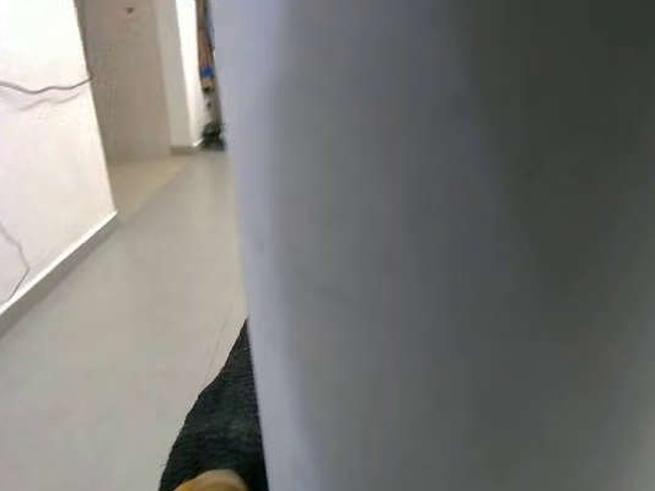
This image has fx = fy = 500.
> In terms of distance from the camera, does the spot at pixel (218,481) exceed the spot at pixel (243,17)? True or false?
True
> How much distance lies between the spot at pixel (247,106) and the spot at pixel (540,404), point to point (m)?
About 0.04 m
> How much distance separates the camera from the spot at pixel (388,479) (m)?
About 0.05 m
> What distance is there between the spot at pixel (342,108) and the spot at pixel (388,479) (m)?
About 0.04 m
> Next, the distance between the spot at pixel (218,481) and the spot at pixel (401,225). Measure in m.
About 0.05 m
